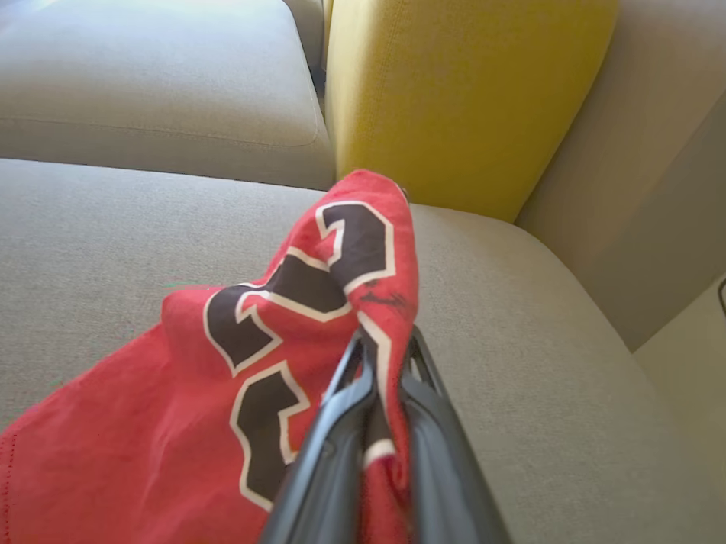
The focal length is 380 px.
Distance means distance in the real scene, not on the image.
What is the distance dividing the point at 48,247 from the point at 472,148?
0.49 metres

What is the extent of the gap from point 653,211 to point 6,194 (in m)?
0.67

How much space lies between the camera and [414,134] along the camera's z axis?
1.757 feet

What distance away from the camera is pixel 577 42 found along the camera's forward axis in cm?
45.8

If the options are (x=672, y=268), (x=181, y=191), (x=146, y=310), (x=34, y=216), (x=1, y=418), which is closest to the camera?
(x=1, y=418)

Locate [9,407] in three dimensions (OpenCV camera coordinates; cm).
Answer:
(-19.3, 7.4, 20.2)

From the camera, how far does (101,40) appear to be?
2.538ft

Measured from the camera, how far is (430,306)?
0.34 meters

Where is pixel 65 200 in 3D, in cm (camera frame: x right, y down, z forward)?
(-27.3, -6.5, 35.7)

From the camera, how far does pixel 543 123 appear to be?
0.52 m

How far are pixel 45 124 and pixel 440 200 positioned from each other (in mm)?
557

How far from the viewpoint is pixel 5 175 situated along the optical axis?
37.7cm

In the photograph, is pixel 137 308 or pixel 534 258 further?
pixel 534 258

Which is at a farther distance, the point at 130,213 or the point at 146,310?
the point at 130,213

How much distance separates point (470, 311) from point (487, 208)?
1.017 feet

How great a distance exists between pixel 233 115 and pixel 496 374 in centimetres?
57.0

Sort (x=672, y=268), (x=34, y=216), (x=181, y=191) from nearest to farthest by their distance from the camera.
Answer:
1. (x=34, y=216)
2. (x=181, y=191)
3. (x=672, y=268)

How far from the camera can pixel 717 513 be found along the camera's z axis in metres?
0.24

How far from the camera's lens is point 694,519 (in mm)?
232

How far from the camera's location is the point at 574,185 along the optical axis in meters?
0.54

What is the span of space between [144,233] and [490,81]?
43.4 centimetres

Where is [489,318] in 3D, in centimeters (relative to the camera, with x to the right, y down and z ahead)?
(11.9, 4.4, 34.6)

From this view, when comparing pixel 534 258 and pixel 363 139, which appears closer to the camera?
pixel 534 258
